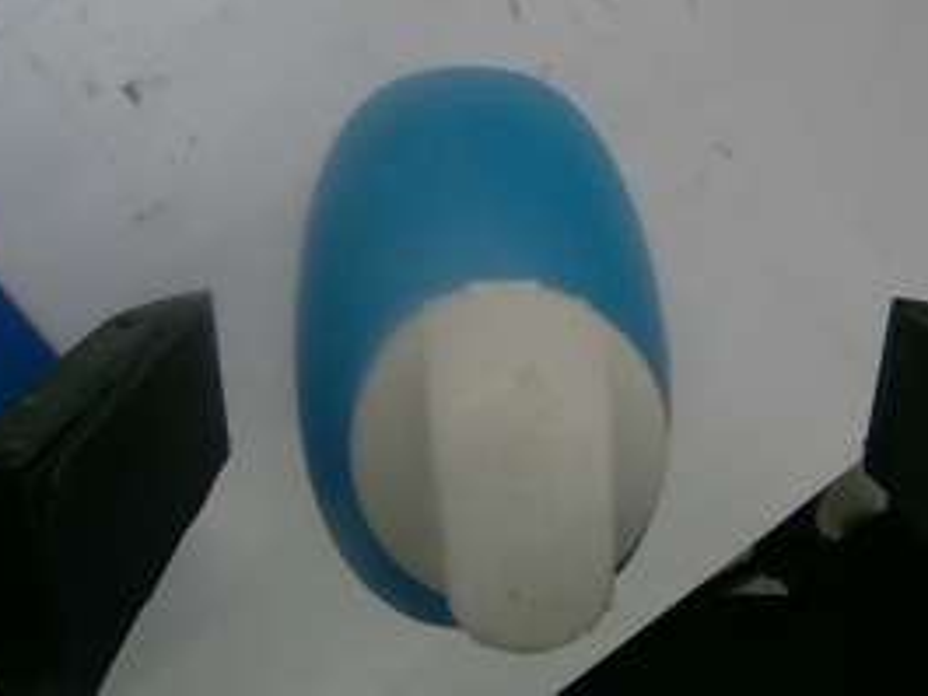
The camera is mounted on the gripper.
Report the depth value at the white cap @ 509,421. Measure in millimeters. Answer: Close to 71 millimeters.
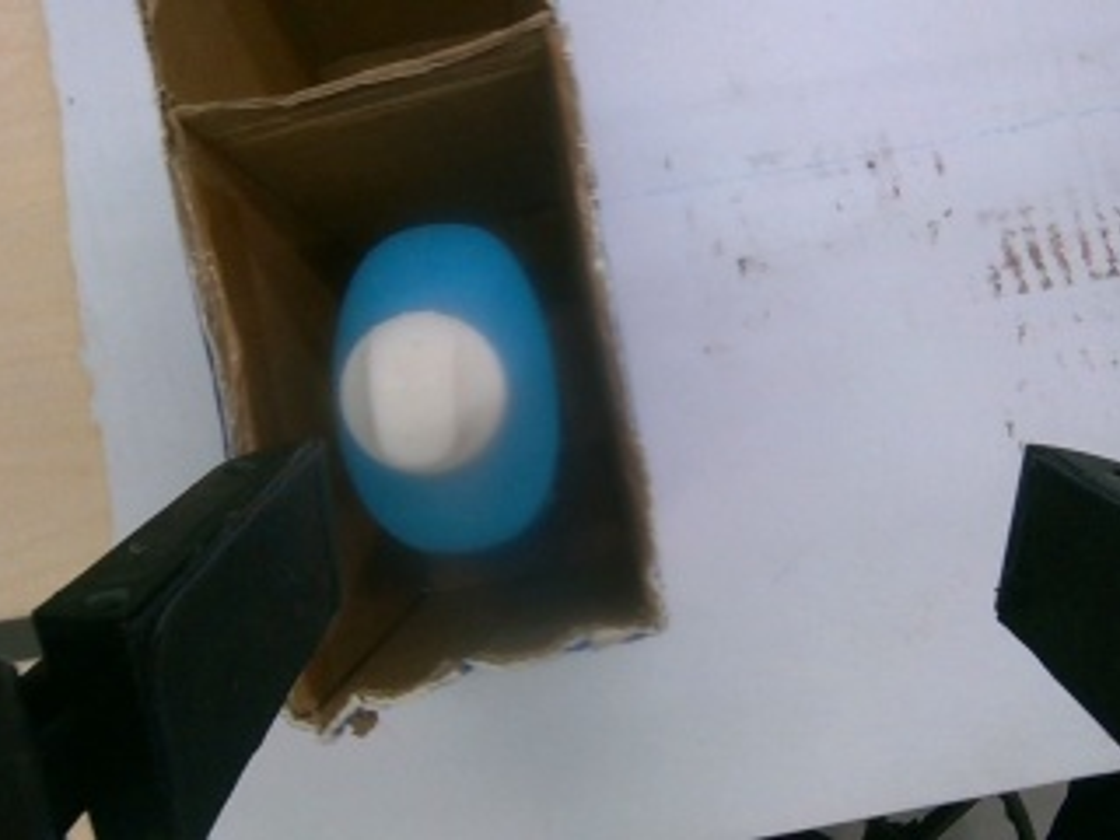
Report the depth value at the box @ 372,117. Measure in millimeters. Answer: Close to 205 millimeters.
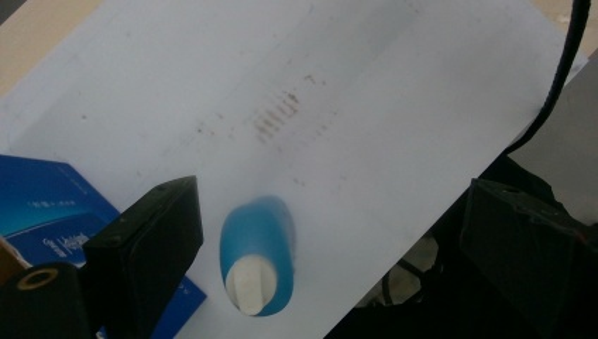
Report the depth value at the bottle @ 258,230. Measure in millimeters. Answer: Close to 225 millimeters.
